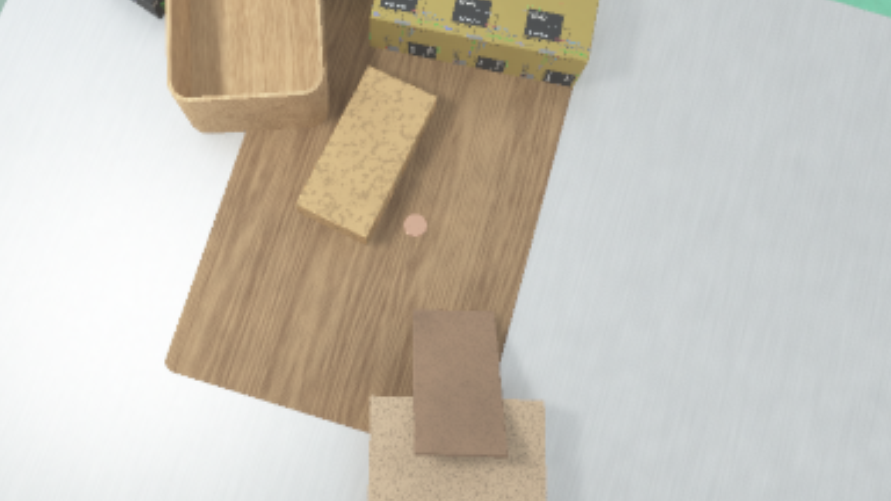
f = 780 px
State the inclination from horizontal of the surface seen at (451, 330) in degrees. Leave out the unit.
30
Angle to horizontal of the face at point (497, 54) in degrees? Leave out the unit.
89
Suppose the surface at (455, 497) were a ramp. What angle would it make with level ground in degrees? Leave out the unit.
0
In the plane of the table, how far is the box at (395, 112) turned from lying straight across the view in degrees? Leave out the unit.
65
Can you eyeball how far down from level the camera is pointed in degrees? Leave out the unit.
78
